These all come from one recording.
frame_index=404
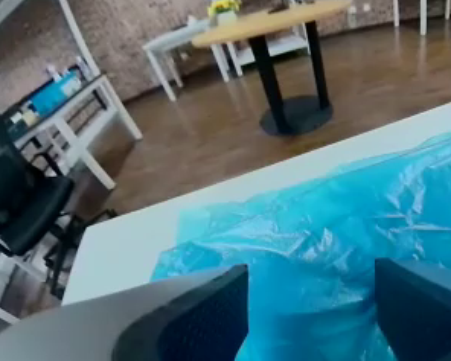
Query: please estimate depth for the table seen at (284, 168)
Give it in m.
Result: 0.18
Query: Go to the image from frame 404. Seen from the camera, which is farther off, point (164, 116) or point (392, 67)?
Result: point (164, 116)
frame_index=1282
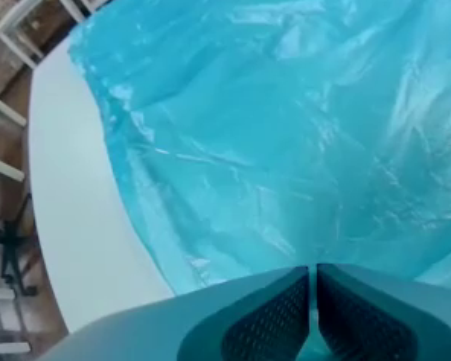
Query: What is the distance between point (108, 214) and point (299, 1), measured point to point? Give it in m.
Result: 0.26
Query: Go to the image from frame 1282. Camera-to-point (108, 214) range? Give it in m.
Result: 0.19
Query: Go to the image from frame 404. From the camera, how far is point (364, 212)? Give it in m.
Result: 0.12
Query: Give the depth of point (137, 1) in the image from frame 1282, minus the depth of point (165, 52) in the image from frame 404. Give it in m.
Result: -2.80
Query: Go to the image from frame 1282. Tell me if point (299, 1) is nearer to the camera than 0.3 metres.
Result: yes
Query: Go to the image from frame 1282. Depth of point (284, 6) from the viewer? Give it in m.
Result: 0.18
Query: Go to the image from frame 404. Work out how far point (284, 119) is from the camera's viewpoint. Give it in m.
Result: 1.45
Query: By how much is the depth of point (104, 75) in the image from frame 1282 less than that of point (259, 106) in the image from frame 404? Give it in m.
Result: 1.73
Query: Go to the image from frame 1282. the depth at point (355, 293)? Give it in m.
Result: 0.07
